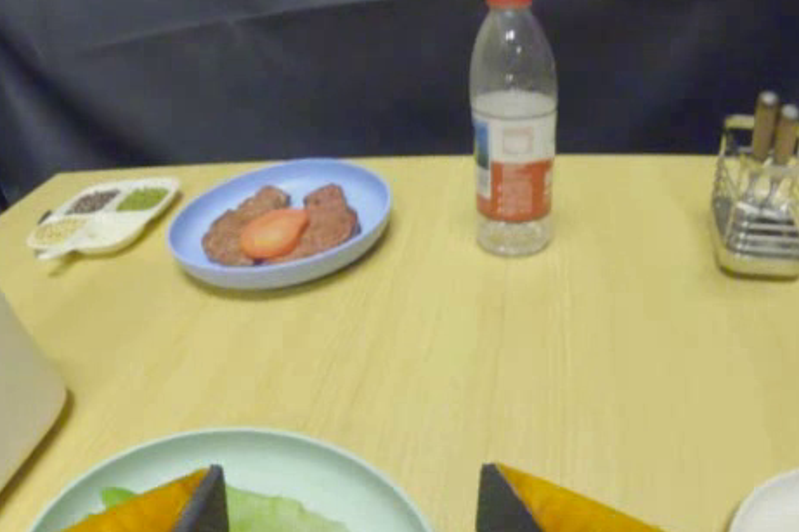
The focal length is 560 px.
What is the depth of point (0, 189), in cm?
95.3
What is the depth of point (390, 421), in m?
0.302
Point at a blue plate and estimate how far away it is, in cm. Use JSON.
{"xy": [304, 174], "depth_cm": 59.9}
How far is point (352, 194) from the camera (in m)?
0.552
